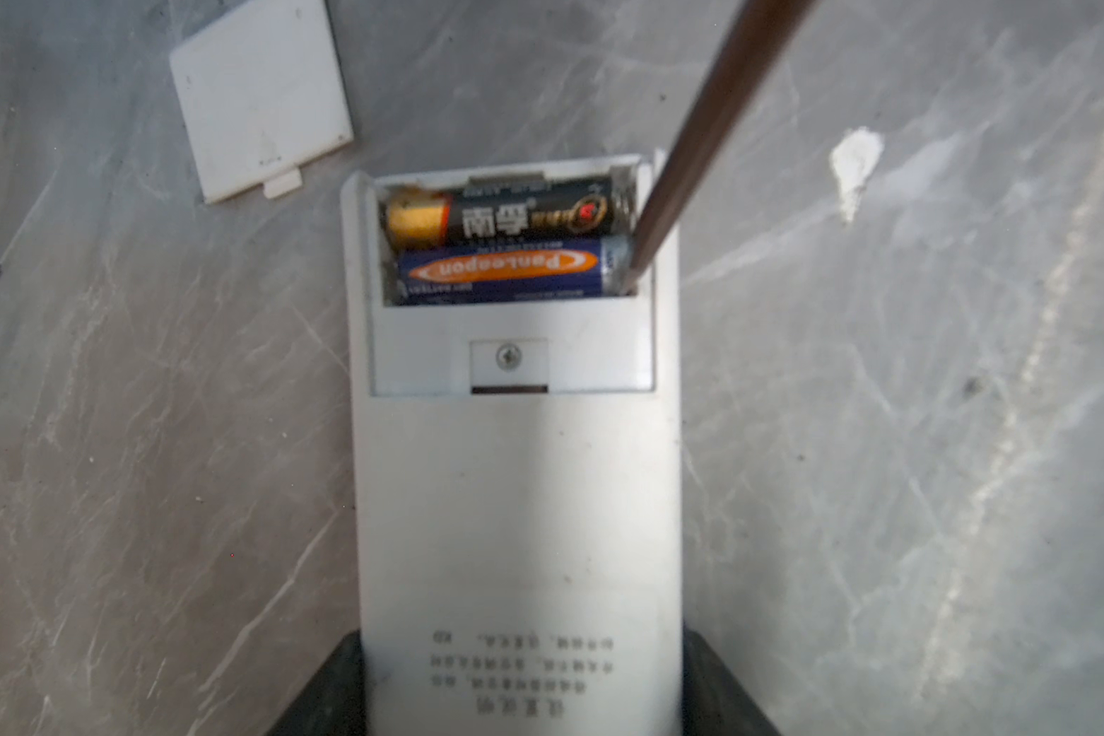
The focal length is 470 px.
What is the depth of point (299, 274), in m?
0.124
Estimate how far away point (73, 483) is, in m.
0.167
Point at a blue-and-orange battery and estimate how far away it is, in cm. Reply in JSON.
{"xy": [500, 271], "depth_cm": 8.4}
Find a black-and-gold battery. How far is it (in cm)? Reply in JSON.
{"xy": [507, 215], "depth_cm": 8.4}
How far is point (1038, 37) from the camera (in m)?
0.071
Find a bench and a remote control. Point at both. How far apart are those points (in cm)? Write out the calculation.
Bench: pixel (963, 488), depth ≈ 7.9 cm
Remote control: pixel (517, 523), depth ≈ 8.1 cm
Difference across the image ≈ 7.5 cm
Depth difference = 8.1 - 7.9 = 0.2 cm
Distance = sqrt(difference across the image^2 + depth difference^2) = sqrt(7.5^2 + 0.2^2) = 7.5 cm
